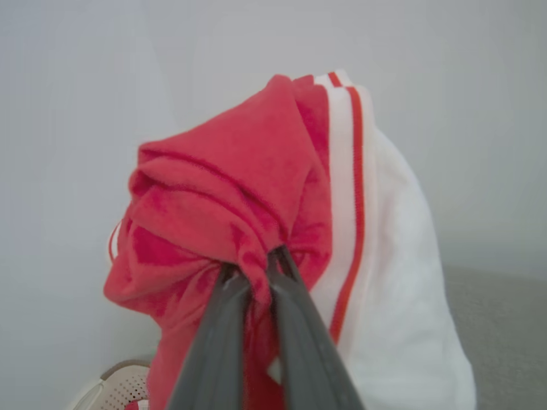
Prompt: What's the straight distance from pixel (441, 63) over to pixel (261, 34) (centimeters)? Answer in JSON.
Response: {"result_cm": 27}

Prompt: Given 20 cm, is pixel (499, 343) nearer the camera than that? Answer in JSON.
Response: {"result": false}

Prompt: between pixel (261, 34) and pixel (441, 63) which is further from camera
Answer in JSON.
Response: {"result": "pixel (261, 34)"}

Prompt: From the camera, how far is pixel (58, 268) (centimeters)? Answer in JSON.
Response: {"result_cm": 42}

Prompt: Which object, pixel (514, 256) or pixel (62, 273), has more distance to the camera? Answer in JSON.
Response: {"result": "pixel (514, 256)"}

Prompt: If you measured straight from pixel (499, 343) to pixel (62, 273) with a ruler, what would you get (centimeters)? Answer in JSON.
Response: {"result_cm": 60}

